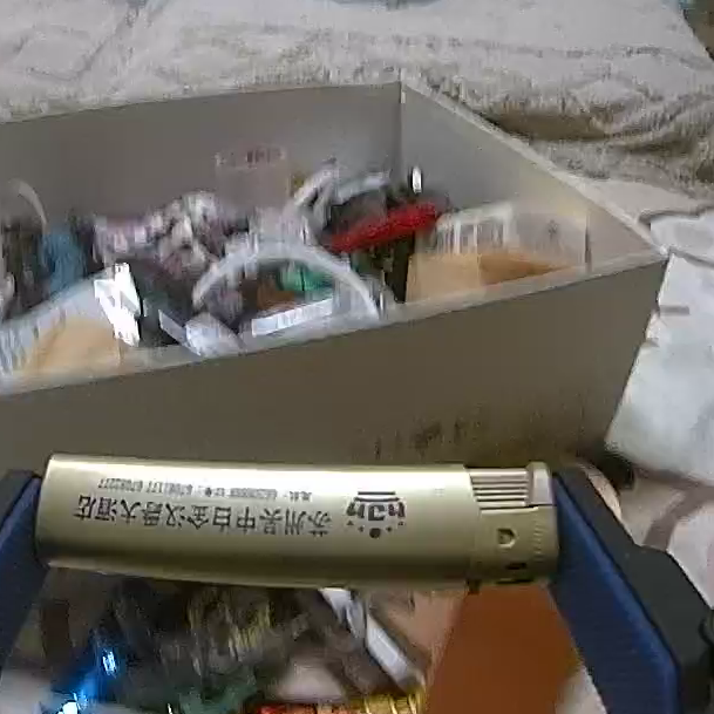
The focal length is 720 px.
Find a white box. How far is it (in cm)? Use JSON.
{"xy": [518, 371], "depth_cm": 27.4}
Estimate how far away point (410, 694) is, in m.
0.210
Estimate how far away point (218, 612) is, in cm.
23.5
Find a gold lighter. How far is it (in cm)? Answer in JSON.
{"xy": [245, 523], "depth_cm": 10.2}
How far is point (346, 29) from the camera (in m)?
0.730
